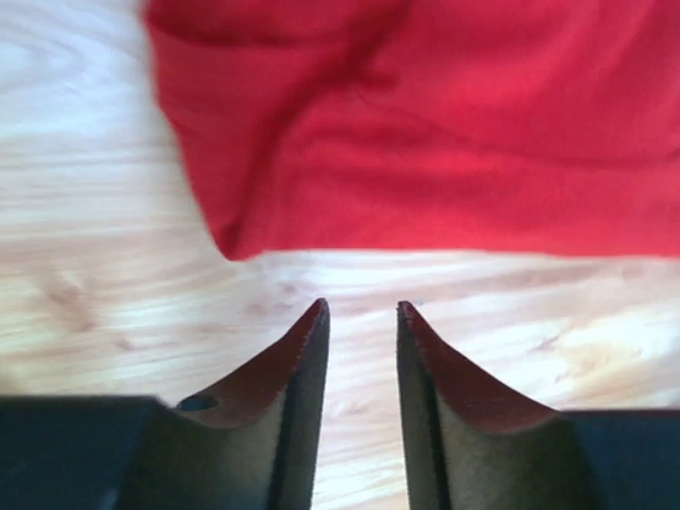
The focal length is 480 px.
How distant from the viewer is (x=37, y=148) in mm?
162

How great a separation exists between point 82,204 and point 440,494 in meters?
0.16

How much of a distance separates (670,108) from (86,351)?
0.29 m

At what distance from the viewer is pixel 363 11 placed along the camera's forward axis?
162mm

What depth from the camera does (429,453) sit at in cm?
8.0

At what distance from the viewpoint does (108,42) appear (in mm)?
149

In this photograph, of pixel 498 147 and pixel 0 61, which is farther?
pixel 498 147

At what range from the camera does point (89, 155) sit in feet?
0.55

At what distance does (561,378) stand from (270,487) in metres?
0.35

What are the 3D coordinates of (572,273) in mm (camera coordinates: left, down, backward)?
(-142, 11, -283)

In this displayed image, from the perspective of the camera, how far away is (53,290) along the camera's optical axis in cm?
19.5

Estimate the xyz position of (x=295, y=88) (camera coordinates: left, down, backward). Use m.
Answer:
(0.016, -0.060, -0.171)

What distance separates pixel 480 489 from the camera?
2.14 inches

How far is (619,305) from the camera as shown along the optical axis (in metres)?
0.32

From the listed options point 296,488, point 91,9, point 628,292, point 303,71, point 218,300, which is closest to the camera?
point 296,488

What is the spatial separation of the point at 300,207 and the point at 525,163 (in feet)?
0.35

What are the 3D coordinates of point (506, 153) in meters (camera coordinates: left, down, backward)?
(-0.076, -0.046, -0.213)

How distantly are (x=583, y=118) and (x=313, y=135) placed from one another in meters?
0.13

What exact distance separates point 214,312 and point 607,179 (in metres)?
0.21

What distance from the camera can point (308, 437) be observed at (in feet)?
0.34

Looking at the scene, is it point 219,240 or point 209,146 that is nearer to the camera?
point 209,146

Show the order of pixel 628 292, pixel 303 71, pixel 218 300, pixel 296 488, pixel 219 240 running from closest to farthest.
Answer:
1. pixel 296 488
2. pixel 303 71
3. pixel 219 240
4. pixel 218 300
5. pixel 628 292

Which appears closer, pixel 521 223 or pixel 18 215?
pixel 18 215
